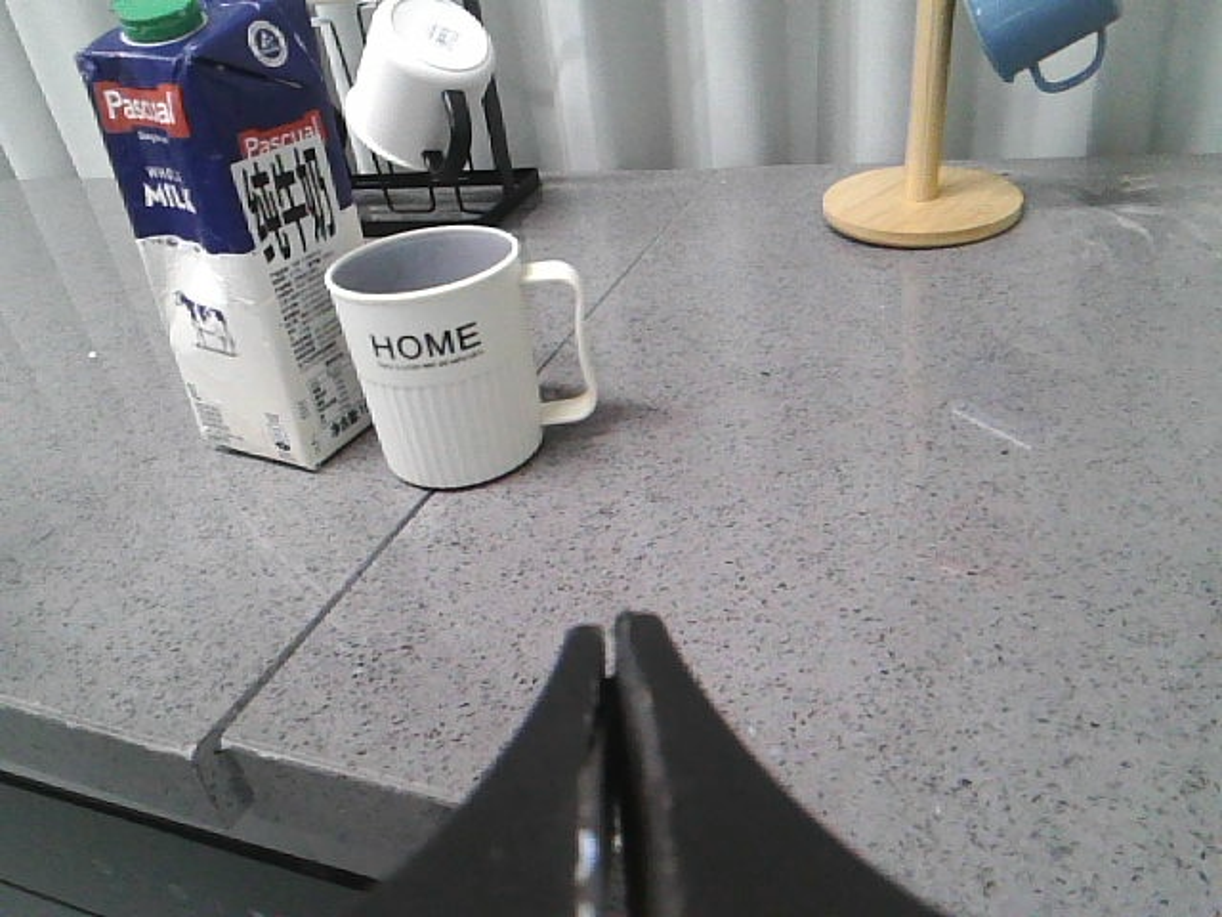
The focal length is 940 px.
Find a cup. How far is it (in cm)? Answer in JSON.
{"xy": [430, 306], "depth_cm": 37.3}
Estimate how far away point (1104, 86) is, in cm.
69.6
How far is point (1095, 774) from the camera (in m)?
0.264
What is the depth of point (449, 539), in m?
0.393
